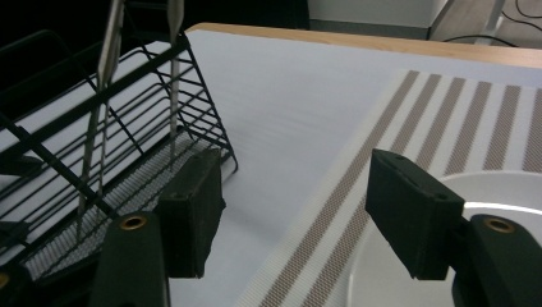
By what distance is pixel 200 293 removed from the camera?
0.190m

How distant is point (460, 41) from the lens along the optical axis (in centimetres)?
149.5

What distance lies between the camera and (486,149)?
0.738 ft

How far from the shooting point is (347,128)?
27.5 centimetres

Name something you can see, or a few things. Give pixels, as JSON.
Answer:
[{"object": "black wire rack", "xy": [96, 159]}]

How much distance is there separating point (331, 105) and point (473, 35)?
5.622ft

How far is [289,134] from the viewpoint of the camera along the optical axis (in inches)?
11.22

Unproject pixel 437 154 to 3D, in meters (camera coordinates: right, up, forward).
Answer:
(0.140, -0.001, 0.231)

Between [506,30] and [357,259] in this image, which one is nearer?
[357,259]

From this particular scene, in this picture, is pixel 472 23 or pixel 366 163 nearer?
pixel 366 163

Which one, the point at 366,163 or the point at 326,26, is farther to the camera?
the point at 326,26

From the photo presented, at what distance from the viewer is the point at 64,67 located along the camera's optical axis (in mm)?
192

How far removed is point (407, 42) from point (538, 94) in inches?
7.51

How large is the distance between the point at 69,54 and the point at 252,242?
0.613ft

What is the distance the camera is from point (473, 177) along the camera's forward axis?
0.623 ft

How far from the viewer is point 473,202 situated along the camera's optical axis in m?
0.187

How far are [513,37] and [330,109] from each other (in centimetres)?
170.5

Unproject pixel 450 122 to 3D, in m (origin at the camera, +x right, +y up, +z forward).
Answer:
(0.165, 0.028, 0.252)
